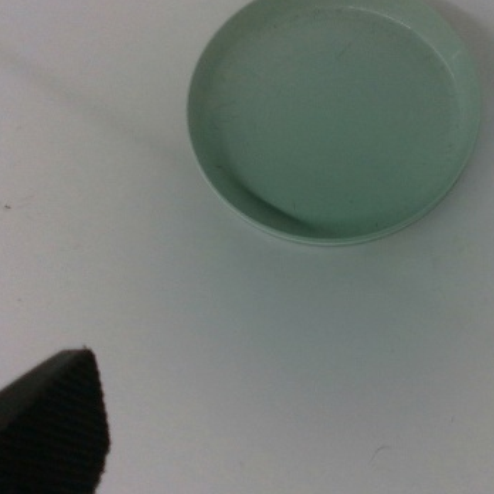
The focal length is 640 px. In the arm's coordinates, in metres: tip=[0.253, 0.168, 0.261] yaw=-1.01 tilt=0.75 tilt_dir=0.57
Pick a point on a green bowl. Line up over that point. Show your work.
Green bowl: at (332, 112)
Where the gripper would land: (348, 480)
Offset right in the image ≈ -0.008 m
Offset up in the image ≈ 0.228 m
Image right, in the arm's axes = (cos(yaw), sin(yaw)) = (cos(-1.01), sin(-1.01)) = (0.532, -0.847)
Image up, in the arm's axes = (-sin(yaw), cos(yaw)) = (0.847, 0.532)
Move = offset right × image right + offset up × image up = -0.008 × (0.532, -0.847) + 0.228 × (0.847, 0.532) = (0.189, 0.128) m
Goal = tip + move = (0.253, 0.168) + (0.189, 0.128) = (0.442, 0.296) m
Length of the move = √(0.189² + 0.128²) = 0.228 m
Lined up to begin with (within 0.02 m)? 0.228 ≥ 0.02, so no
